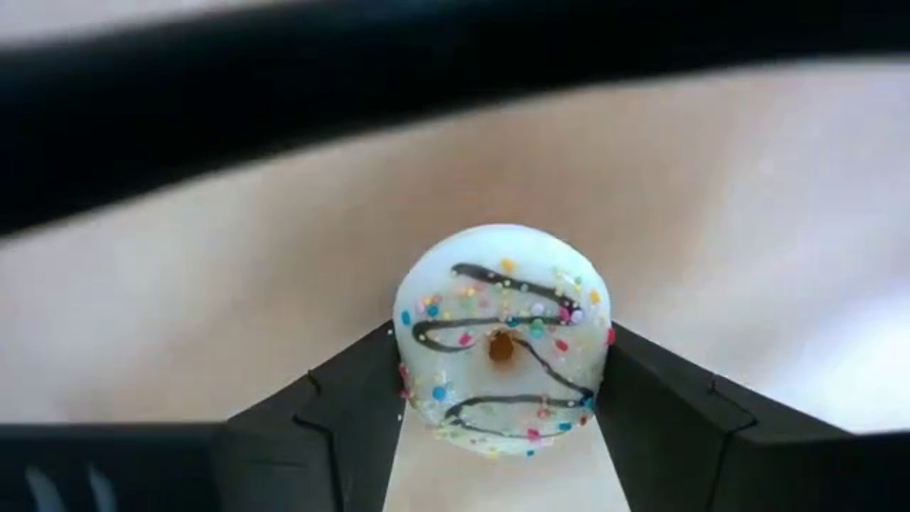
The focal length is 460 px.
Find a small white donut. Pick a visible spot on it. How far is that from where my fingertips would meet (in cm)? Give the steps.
Where the fingertips would meet: pixel (501, 341), depth ~ 11.0 cm
Small white donut: pixel (504, 333), depth ~ 8.7 cm
Forward = object depth - fingertip depth = 8.7 - 11.0 = -2.3 cm
Right of the fingertips ~ -0.1 cm
Down from the fingertips ~ -0.5 cm
Total distance = sqrt(forward**2 + right**2 + down**2) = sqrt((-2.3)**2 + (-0.1)**2 + (-0.5)**2) = 2.4 cm
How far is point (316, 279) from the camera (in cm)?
11.3
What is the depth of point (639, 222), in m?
0.10
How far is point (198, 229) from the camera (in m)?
0.11
